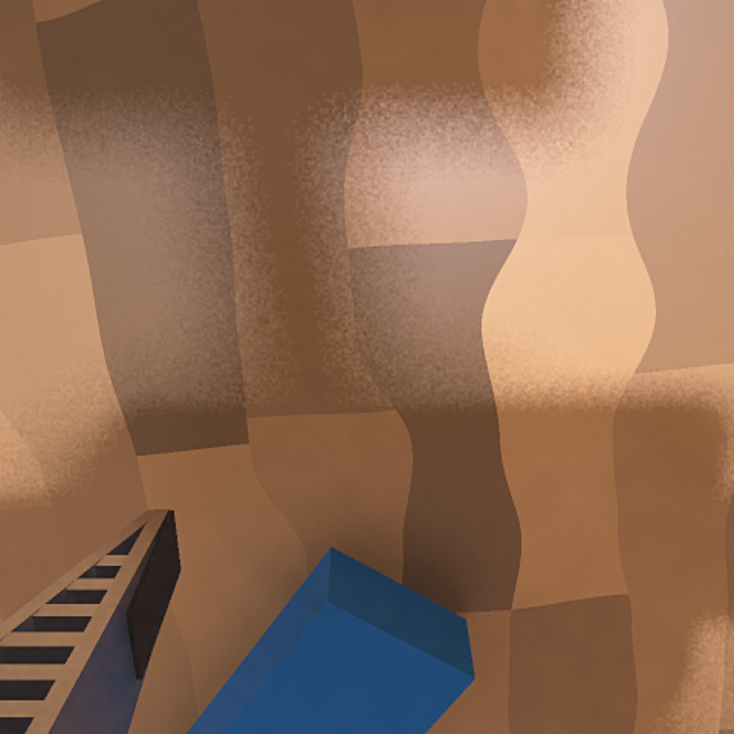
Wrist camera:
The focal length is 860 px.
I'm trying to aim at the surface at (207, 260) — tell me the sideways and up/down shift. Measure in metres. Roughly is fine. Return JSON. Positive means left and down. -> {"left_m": 0.03, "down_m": -0.03}
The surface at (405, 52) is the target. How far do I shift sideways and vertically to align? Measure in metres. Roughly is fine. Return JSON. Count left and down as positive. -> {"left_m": 0.01, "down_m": -0.06}
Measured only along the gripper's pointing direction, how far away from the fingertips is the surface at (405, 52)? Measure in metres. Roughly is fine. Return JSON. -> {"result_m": 0.01}
